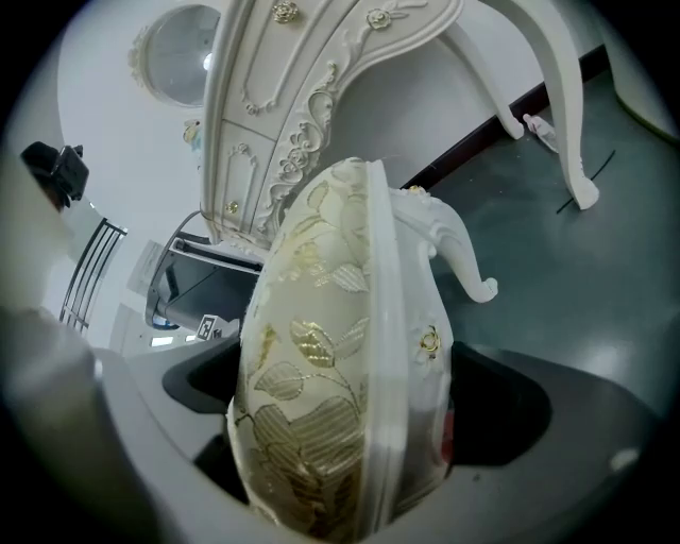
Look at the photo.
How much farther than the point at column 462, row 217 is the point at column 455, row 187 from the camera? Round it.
~10 centimetres
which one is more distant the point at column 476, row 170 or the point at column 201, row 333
the point at column 476, row 170
